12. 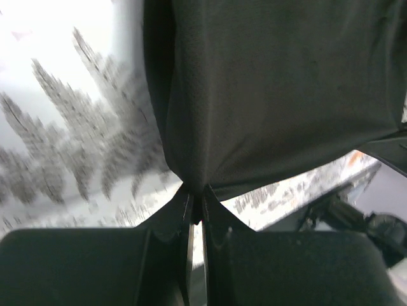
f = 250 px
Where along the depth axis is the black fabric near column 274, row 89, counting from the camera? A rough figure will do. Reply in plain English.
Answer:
The black fabric near column 274, row 89 sits 18 cm from the camera.
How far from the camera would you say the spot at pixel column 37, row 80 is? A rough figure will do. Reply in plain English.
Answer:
From the lens, the spot at pixel column 37, row 80 is about 10 cm away.
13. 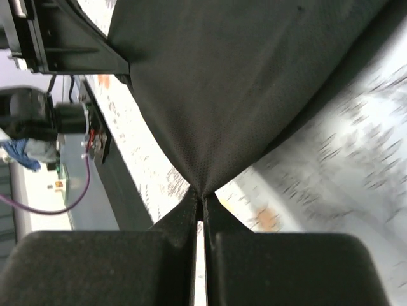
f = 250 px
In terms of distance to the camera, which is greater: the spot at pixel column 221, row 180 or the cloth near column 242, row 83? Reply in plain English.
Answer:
Between the spot at pixel column 221, row 180 and the cloth near column 242, row 83, the greater distance from the camera belongs to the cloth near column 242, row 83.
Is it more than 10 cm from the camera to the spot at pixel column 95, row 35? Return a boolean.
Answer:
True
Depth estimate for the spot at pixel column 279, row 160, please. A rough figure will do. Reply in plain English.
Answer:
The distance between the lens and the spot at pixel column 279, row 160 is 16 cm.
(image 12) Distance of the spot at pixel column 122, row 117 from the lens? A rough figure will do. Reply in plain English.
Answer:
The depth at the spot at pixel column 122, row 117 is 13 cm.
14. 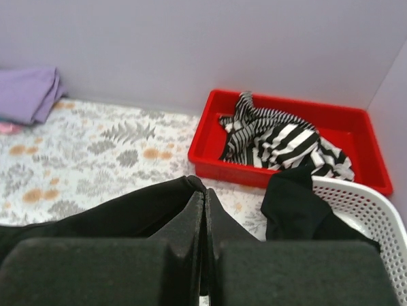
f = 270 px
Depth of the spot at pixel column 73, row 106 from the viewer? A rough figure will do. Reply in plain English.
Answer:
The depth at the spot at pixel column 73, row 106 is 85 cm.
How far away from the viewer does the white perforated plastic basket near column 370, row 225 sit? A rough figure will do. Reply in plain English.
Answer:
In this image, the depth of the white perforated plastic basket near column 370, row 225 is roughly 53 cm.
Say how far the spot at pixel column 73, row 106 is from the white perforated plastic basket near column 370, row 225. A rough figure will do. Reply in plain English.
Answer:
The direct distance between the spot at pixel column 73, row 106 and the white perforated plastic basket near column 370, row 225 works out to 87 cm.
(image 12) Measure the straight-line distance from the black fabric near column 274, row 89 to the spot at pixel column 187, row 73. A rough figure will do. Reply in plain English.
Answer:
The real-world distance between the black fabric near column 274, row 89 and the spot at pixel column 187, row 73 is approximately 9 cm.
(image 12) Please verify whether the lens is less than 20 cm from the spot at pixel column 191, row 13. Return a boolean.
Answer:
True
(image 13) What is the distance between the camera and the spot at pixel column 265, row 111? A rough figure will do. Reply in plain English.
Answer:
The depth at the spot at pixel column 265, row 111 is 15 cm.
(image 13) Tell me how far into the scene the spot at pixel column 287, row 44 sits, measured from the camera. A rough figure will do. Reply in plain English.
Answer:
From where the picture was taken, the spot at pixel column 287, row 44 is about 14 cm away.
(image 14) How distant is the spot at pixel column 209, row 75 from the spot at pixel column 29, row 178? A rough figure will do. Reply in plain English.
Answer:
The estimated distance from the spot at pixel column 209, row 75 to the spot at pixel column 29, row 178 is 53 cm.
